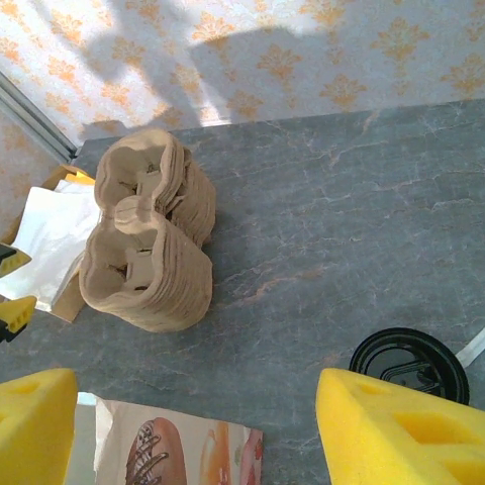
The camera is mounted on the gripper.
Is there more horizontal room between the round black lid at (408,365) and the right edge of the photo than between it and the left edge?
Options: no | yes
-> no
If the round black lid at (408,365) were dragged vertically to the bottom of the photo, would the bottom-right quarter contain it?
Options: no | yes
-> yes
